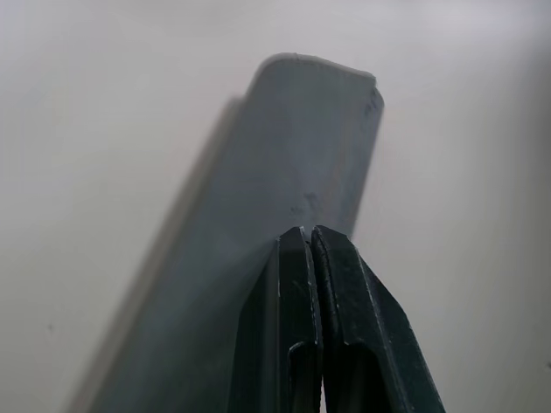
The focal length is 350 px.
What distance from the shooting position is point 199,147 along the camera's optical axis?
5.56 inches

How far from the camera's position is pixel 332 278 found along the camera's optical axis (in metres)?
0.067

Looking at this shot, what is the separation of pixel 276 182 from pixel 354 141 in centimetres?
3.5

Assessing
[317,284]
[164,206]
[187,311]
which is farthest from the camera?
[164,206]

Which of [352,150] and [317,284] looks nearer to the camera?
[317,284]

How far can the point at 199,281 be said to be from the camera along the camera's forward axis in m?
0.097

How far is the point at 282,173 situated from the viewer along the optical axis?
114mm

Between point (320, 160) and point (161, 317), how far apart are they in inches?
2.75

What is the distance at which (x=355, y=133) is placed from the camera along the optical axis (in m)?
0.127

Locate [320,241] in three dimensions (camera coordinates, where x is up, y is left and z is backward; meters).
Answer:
(-0.008, -0.010, -0.078)

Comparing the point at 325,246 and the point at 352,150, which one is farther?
the point at 352,150

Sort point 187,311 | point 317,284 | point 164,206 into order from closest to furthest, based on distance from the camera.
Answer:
point 317,284 < point 187,311 < point 164,206

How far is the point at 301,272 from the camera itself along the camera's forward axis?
7.1cm

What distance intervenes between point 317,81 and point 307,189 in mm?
47

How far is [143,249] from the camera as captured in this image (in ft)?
0.393

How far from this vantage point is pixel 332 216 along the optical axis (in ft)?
0.362

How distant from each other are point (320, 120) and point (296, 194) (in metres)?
0.032

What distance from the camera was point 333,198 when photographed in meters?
0.114

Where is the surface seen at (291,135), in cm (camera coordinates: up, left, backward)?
(2.5, -0.6, -12.0)

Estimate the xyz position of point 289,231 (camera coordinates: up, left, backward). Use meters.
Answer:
(-0.006, -0.003, -0.085)

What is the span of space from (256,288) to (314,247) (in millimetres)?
17

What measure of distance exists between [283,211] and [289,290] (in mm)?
43
